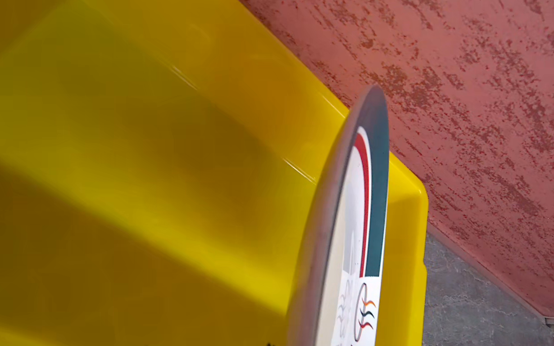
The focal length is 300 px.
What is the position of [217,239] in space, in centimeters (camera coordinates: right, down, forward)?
(-5.1, 5.4, 26.2)

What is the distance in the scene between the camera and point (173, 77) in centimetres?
28.2

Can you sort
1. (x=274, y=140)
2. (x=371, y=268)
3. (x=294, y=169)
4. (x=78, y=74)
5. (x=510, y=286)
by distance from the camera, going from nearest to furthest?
(x=371, y=268) < (x=78, y=74) < (x=274, y=140) < (x=294, y=169) < (x=510, y=286)

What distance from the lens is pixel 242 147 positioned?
0.993 feet

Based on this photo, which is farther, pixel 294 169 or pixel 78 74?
pixel 294 169

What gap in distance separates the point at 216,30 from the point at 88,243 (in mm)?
169

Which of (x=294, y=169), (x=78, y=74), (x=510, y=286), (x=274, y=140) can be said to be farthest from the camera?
(x=510, y=286)

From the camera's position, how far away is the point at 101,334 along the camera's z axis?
0.649 feet

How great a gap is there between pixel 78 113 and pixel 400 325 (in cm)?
29.9

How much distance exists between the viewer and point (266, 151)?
1.040ft

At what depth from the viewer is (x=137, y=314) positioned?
212 millimetres

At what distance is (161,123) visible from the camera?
265 mm

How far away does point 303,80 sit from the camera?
0.244 m

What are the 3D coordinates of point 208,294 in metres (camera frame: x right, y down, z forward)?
(-0.055, 0.092, 0.242)

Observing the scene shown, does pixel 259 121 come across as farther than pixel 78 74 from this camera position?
Yes

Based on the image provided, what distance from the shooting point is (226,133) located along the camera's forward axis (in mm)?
297

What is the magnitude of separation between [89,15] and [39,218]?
6.14 inches

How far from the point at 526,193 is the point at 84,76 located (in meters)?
0.503

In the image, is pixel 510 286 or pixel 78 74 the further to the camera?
pixel 510 286

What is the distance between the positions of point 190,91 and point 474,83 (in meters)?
0.271

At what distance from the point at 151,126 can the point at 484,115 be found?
1.076ft

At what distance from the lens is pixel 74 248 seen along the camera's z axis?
8.08 inches

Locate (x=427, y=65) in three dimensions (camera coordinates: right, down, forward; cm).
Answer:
(14.5, -9.5, 29.4)
